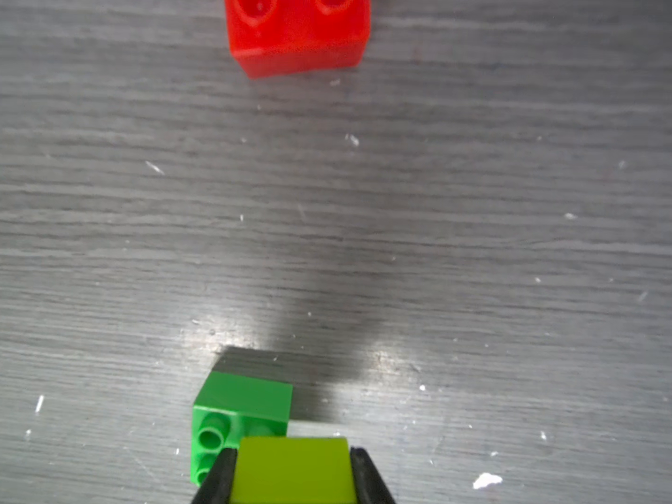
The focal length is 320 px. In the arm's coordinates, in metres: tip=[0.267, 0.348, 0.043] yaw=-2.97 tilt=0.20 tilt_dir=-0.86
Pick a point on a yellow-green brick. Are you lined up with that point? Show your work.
Yellow-green brick: at (290, 483)
Spot straight below the gripper: (304, 464)
Offset right in the picture ≈ -0.001 m
Offset up in the picture ≈ 0.009 m (measured in the arm's xy plane; from this camera angle, the point appears below the landing spot)
Picture right, in the arm's axes = (cos(yaw), sin(yaw)) = (cos(-2.97), sin(-2.97)) = (-0.985, -0.171)
Picture up, in the arm's axes = (-sin(yaw), cos(yaw)) = (0.171, -0.985)
Move = offset right · picture right + offset up · picture up = -0.001 · (-0.985, -0.171) + 0.009 · (0.171, -0.985) = (0.003, -0.009) m
Goal = tip + move = (0.267, 0.348) + (0.003, -0.009) = (0.270, 0.339) m
Length of the move = √(0.003² + (-0.009)²) = 0.009 m
Lined up (within 0.02 m)? 0.009 < 0.02, so yes
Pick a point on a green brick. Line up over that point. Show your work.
Green brick: at (240, 415)
Spot straight below the gripper: (304, 464)
Offset right in the picture ≈ -0.021 m
Offset up in the picture ≈ 0.010 m
Picture right, in the arm's axes = (cos(yaw), sin(yaw)) = (cos(-2.97), sin(-2.97)) = (-0.985, -0.171)
Picture up, in the arm's axes = (-sin(yaw), cos(yaw)) = (0.171, -0.985)
Move = offset right · picture right + offset up · picture up = -0.021 · (-0.985, -0.171) + 0.010 · (0.171, -0.985) = (0.022, -0.006) m
Goal = tip + move = (0.267, 0.348) + (0.022, -0.006) = (0.289, 0.342) m
Length of the move = √(0.022² + (-0.006)²) = 0.023 m
Lined up to begin with (within 0.02 m)? 0.023 ≥ 0.02, so no
